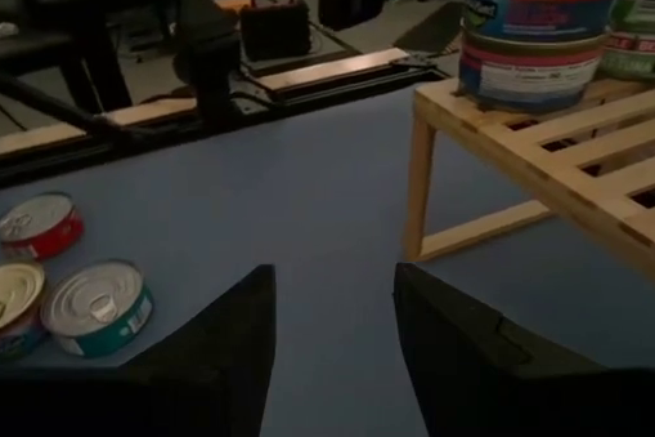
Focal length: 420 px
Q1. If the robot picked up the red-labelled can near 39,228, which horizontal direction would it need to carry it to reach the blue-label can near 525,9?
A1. right

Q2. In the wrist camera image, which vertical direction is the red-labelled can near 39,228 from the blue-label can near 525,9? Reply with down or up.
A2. down

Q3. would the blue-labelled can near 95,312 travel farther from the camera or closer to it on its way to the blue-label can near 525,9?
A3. closer

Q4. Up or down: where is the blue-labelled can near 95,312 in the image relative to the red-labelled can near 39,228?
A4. down

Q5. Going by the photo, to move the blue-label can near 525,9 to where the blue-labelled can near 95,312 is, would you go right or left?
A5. left

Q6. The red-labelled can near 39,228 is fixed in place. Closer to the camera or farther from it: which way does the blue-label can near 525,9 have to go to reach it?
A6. farther

